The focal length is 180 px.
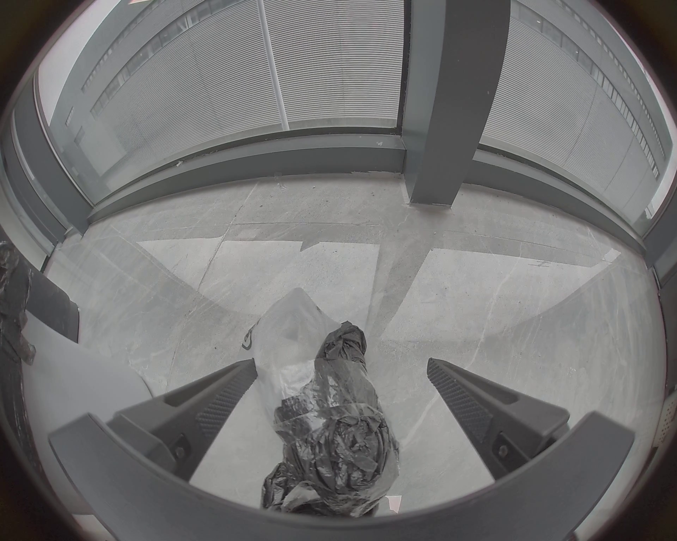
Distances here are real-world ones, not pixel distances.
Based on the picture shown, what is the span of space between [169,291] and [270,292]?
0.544 feet

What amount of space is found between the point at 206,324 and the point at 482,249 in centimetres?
34.5

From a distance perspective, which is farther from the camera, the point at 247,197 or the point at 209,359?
the point at 247,197

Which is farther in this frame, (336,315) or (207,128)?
(207,128)

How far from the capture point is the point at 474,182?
0.862ft

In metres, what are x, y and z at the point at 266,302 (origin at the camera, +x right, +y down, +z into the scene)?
(-0.076, 0.034, 0.186)

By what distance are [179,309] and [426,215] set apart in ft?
1.143

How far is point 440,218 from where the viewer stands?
8.91 inches

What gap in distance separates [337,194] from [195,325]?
10.10 inches

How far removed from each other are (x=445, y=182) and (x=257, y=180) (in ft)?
1.027

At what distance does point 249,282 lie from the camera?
0.197 m

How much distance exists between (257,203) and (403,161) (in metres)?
0.245

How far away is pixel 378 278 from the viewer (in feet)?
0.616

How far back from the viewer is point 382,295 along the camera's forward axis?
178 mm

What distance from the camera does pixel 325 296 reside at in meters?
0.182

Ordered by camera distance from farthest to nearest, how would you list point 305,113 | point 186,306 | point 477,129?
1. point 305,113
2. point 186,306
3. point 477,129

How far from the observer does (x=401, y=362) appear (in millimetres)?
144

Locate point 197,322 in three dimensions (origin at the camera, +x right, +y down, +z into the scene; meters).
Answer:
(-0.162, 0.059, 0.175)

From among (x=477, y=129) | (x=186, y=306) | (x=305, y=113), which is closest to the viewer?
(x=477, y=129)

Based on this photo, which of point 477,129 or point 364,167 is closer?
point 477,129

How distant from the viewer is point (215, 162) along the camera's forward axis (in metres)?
0.286

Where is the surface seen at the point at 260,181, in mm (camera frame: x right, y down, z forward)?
(-142, -165, 302)

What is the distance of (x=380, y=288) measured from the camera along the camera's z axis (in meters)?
0.181
